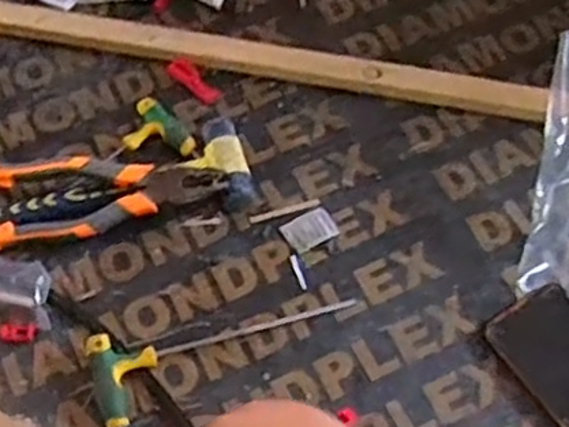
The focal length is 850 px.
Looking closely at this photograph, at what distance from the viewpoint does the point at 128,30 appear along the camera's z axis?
782 millimetres

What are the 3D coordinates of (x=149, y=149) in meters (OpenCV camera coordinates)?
(-0.118, -0.056, 0.741)

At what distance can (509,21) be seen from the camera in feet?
2.730

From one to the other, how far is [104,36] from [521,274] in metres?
0.426

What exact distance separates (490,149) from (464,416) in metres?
0.245

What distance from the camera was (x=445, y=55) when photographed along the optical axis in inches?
31.96

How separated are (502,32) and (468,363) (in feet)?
1.123

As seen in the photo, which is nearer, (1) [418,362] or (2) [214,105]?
(1) [418,362]

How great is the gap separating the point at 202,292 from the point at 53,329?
119 mm

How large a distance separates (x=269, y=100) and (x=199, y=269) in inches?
7.08

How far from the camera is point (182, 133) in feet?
2.421

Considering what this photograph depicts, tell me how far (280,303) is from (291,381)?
65mm

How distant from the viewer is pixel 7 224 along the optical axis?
2.210 feet

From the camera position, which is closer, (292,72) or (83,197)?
(83,197)

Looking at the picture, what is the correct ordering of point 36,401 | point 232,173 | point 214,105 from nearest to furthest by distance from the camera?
1. point 36,401
2. point 232,173
3. point 214,105

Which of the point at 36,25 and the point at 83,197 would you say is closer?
the point at 83,197

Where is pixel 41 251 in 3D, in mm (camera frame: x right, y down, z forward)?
(-198, 31, 685)

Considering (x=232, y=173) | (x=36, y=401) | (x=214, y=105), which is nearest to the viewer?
(x=36, y=401)

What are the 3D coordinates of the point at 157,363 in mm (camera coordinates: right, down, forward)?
(-96, 114, 637)

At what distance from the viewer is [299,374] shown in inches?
25.50

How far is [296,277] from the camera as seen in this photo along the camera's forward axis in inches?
27.01

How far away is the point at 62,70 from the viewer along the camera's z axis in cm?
78.1

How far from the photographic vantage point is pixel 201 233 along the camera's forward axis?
70.3 centimetres
